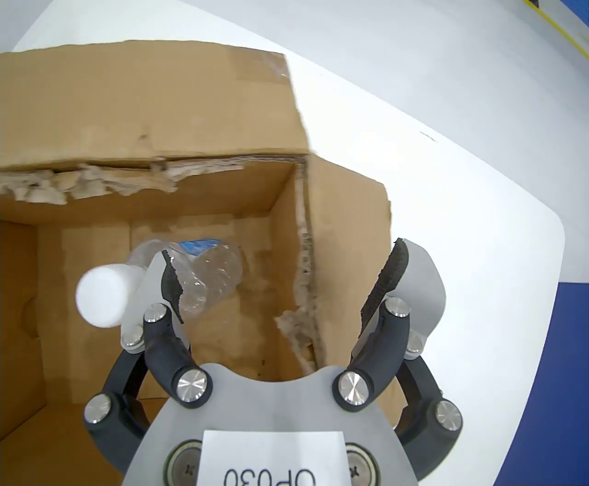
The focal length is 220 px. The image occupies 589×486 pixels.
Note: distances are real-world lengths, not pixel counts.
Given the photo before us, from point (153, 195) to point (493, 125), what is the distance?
1793 millimetres

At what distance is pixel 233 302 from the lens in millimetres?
288

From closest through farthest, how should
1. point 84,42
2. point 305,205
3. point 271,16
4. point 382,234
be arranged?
point 305,205, point 382,234, point 84,42, point 271,16

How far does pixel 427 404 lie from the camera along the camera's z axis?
0.215 ft

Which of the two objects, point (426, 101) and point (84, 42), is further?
point (426, 101)

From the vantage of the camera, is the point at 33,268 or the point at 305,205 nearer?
the point at 305,205

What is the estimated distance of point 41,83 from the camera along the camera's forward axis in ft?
0.459

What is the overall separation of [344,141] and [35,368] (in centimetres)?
48.8

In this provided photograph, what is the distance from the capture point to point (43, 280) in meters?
0.257

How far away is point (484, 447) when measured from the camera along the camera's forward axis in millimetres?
318

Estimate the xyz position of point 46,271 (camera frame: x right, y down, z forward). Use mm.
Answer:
(-279, 40, 259)

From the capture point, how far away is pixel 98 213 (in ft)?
0.754

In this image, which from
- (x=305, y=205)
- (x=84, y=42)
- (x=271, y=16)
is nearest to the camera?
(x=305, y=205)

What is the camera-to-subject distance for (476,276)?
13.34 inches

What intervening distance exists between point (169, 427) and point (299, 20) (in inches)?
61.34

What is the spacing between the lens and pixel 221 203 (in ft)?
0.789

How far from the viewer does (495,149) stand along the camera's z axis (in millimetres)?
1149

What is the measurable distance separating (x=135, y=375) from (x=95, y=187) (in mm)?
133

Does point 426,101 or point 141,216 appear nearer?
point 141,216

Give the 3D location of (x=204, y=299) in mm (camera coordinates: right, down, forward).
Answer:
(-92, 75, 270)

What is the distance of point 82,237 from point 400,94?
142.8cm

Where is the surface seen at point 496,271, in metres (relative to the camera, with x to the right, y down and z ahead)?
(0.368, 0.056, 0.345)

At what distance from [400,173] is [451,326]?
0.252 metres
